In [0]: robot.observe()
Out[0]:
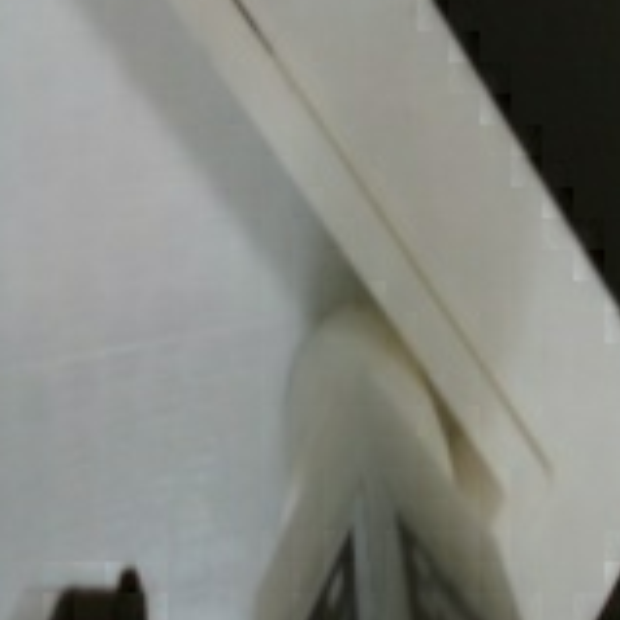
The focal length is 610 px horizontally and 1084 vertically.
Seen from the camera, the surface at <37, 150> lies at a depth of 129 millimetres.
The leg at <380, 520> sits 79 millimetres from the camera.
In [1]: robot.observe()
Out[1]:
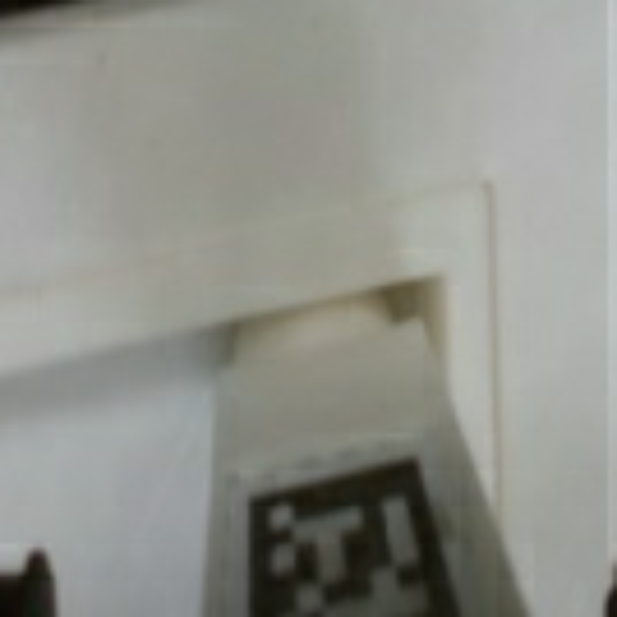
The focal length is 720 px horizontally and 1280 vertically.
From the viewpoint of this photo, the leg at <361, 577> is 79 millimetres away.
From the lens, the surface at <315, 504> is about 88 millimetres away.
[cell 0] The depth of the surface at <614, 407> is 117 millimetres.
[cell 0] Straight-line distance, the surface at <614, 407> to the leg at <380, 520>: 63 millimetres.
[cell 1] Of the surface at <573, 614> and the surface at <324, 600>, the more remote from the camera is the surface at <573, 614>.
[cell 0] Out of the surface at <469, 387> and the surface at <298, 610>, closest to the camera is the surface at <298, 610>.
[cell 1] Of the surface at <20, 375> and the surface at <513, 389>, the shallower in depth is the surface at <513, 389>.
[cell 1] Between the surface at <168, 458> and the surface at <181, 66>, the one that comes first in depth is the surface at <181, 66>.
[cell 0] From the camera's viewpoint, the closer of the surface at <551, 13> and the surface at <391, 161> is the surface at <391, 161>.
